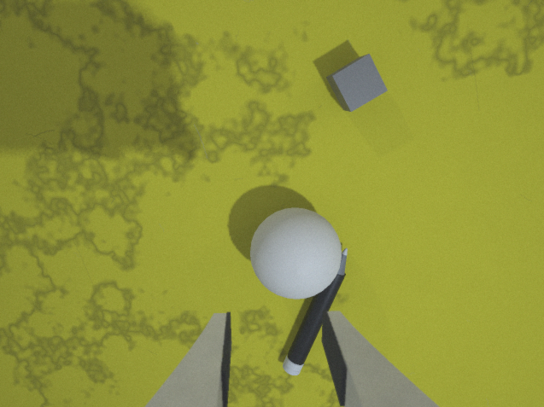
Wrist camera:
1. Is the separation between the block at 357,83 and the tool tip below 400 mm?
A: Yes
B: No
A: Yes
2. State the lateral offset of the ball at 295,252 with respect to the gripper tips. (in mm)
Right by 20 mm.
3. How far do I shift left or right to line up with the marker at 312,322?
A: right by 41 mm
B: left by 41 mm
A: right by 41 mm
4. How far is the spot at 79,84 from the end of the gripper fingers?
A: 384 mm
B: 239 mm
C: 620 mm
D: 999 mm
B: 239 mm
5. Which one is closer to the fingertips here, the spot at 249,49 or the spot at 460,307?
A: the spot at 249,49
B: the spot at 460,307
A: the spot at 249,49
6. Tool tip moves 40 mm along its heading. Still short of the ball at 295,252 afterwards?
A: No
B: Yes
B: Yes
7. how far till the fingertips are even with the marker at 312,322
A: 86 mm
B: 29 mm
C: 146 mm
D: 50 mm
C: 146 mm
